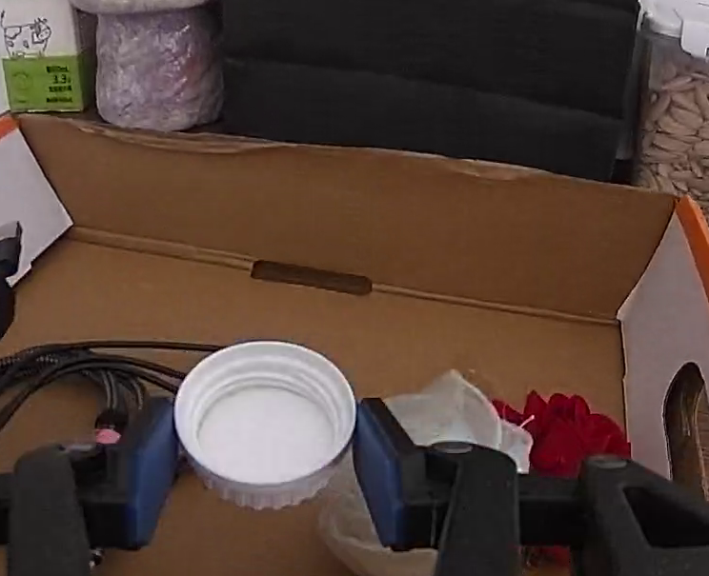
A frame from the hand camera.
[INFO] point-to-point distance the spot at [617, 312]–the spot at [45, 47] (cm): 46
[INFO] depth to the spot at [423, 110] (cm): 41
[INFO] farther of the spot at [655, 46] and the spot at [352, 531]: spot at [655, 46]
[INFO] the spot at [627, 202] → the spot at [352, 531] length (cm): 18
